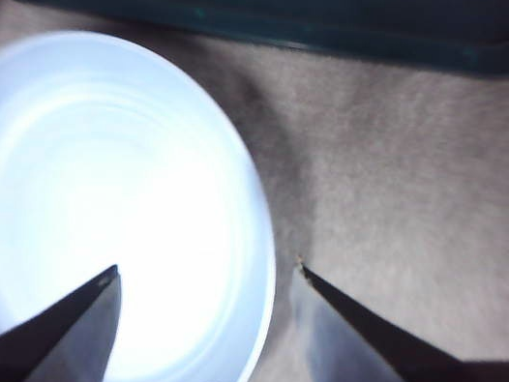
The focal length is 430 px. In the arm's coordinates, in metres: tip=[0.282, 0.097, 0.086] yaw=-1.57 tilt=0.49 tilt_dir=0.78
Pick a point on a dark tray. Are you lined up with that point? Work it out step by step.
Dark tray: pixel (430, 14)
Going straight down, the gripper lands at: (265, 256)
Offset right in the picture ≈ 0.061 m
Offset up in the picture ≈ 0.098 m
Picture right, in the arm's axes = (cos(yaw), sin(yaw)) = (cos(-1.57), sin(-1.57)) = (0.001, -1.000)
Picture up, in the arm's axes = (-sin(yaw), cos(yaw)) = (1.000, 0.001)
Move = offset right × picture right + offset up × picture up = 0.061 × (0.001, -1.000) + 0.098 × (1.000, 0.001) = (0.098, -0.061) m
Target = tip + move = (0.282, 0.097) + (0.098, -0.061) = (0.380, 0.036) m
Distance to move = √(0.098² + (-0.061)²) = 0.115 m
Lined up (within 0.02 m)? 0.115 ≥ 0.02, so no
